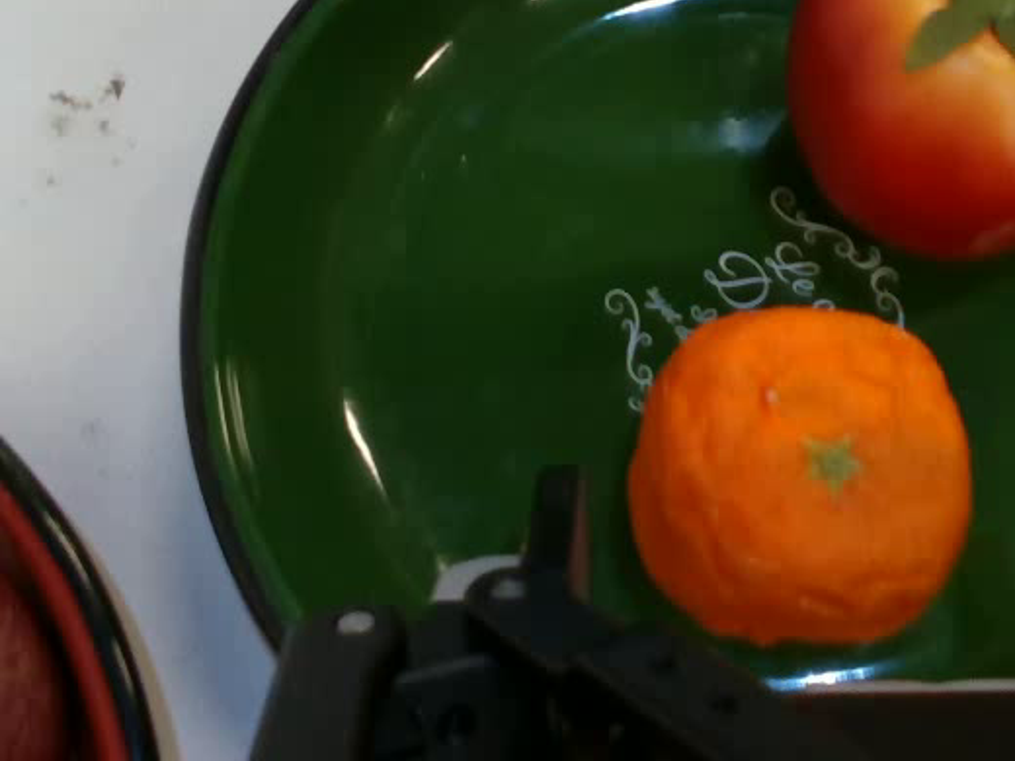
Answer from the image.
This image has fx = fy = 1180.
For the green plate versus the tomato, the deeper object is the green plate.
Measured across, the orange comes to 2.4in.
The depth at the orange is 7.7in.
